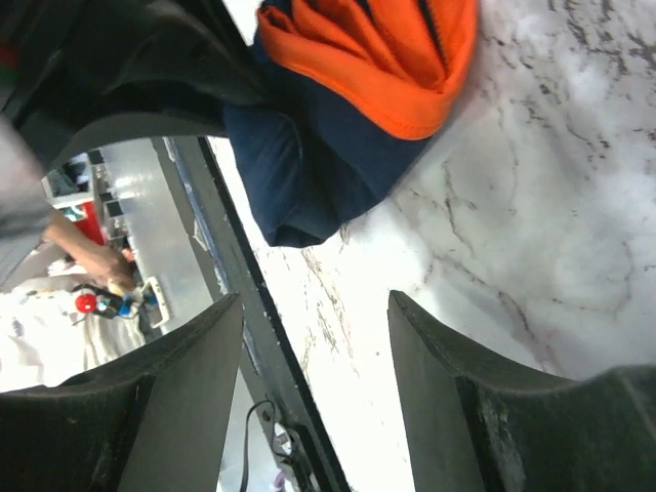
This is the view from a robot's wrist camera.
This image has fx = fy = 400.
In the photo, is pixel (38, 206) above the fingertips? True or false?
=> True.
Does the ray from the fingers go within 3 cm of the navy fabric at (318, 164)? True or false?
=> true
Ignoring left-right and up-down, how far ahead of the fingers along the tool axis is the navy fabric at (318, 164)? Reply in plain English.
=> 5.5 cm or so.
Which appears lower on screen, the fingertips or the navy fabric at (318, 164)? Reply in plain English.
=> The fingertips are lower in the picture.
